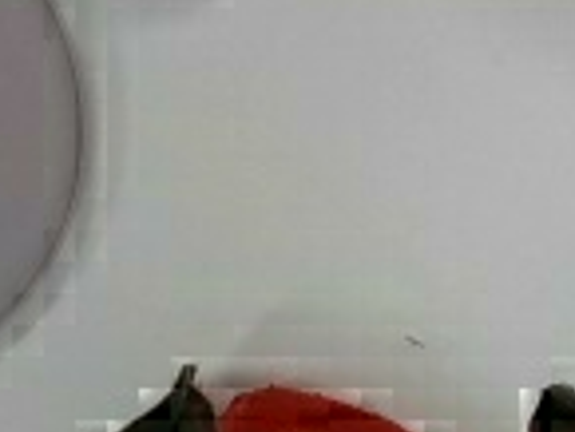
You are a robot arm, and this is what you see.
Operator: How far away does point x=275, y=108 sit from the point where this was shot? Roughly is fine. Reply in plain English.
Robot: Estimated at 0.58 m.
Operator: So how far away from us is point x=299, y=279 in this picture? Roughly is fine. Reply in plain English.
Robot: Maybe 0.59 m.
Operator: Find the distance between point x=5, y=81 and point x=557, y=85. Roughly is fine. Reply in plain English.
Robot: Close to 0.26 m.
Operator: How far does point x=557, y=85 lie from the point of view of this shot? Roughly is fine. Reply in plain English.
Robot: 0.60 m, roughly.
Operator: distance from camera to point x=5, y=81? Roughly is fine. Reply in plain English.
Robot: Estimated at 0.53 m.
Operator: Point x=398, y=346 and point x=374, y=267: distance? Roughly is fine. Reply in plain English.
Robot: Roughly 0.04 m.
Operator: Distance between point x=533, y=93 and point x=275, y=108 please
Roughly is fine. Reply in plain English.
Robot: That's roughly 0.12 m.
